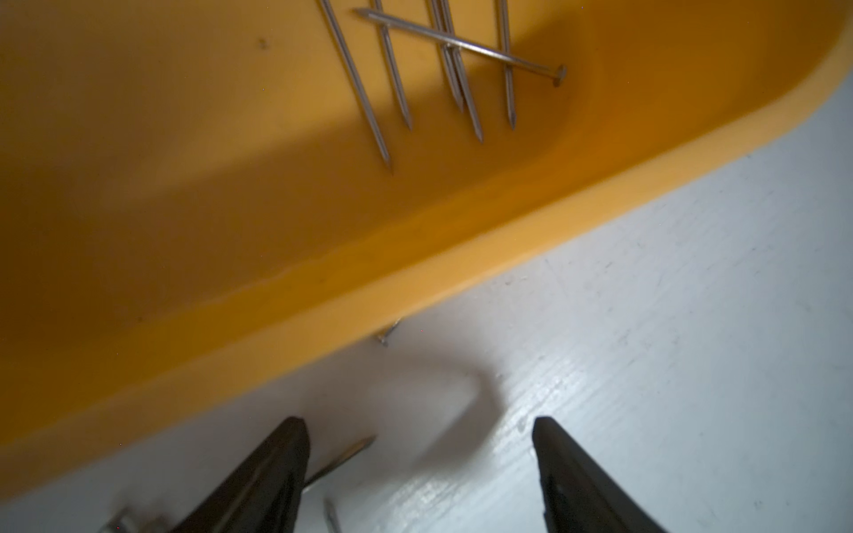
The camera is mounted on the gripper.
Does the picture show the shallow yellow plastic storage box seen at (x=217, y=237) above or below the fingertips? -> Above.
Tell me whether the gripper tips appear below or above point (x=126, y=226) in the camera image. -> Below.
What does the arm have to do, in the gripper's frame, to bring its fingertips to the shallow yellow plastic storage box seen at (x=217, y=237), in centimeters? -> 6.4 centimetres left, 5.2 centimetres up and 2.4 centimetres forward.
